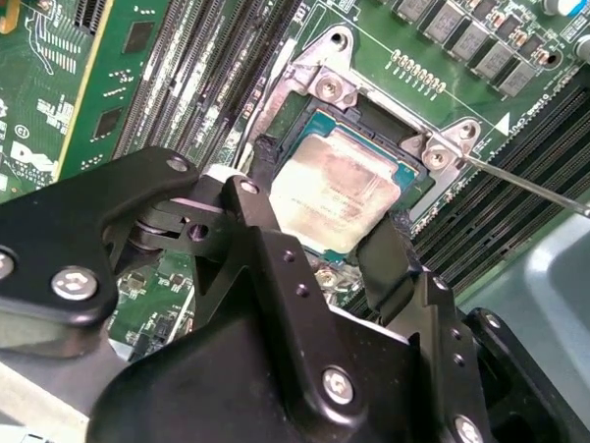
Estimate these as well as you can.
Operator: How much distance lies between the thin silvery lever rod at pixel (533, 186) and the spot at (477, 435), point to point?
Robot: About 7.2 cm.
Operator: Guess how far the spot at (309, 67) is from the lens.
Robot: About 12.6 cm.
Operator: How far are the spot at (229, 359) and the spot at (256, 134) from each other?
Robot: About 9.3 cm.
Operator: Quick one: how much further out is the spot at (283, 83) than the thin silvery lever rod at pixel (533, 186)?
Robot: About 2.0 cm.
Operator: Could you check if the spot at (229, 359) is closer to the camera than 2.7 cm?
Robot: No.
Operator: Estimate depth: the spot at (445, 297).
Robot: About 10.9 cm.
